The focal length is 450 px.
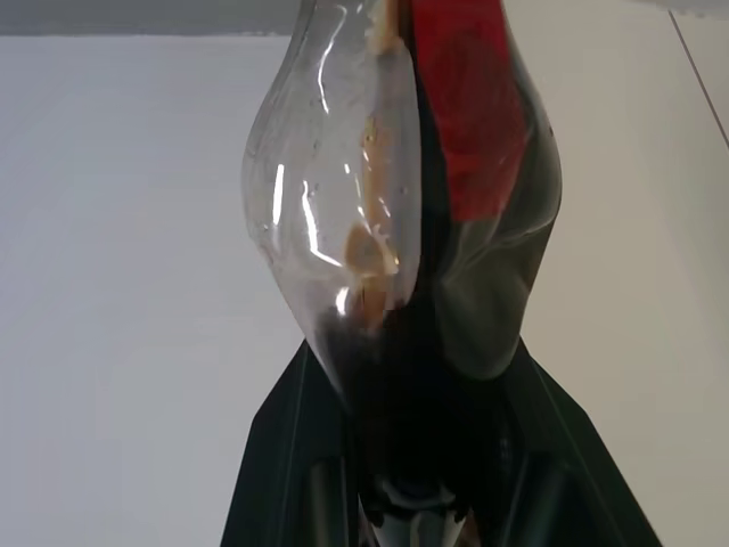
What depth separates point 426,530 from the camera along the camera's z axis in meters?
0.072

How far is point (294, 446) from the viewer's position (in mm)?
60

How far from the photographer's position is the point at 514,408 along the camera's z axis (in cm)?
6.6

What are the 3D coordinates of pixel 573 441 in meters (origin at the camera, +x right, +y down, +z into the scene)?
(0.030, 0.023, 0.063)

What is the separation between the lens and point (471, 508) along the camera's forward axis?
0.072 meters

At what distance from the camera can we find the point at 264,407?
6.4cm

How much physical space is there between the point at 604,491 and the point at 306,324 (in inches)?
1.83

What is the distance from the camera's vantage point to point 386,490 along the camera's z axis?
68 mm

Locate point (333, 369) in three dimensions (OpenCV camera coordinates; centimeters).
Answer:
(-0.4, 1.3, 6.4)

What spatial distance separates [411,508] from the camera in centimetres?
7.0

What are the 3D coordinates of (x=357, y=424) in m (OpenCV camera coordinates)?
(-0.001, 0.021, 0.065)

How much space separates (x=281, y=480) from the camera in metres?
0.057

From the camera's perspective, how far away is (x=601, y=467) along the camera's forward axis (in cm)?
6.2
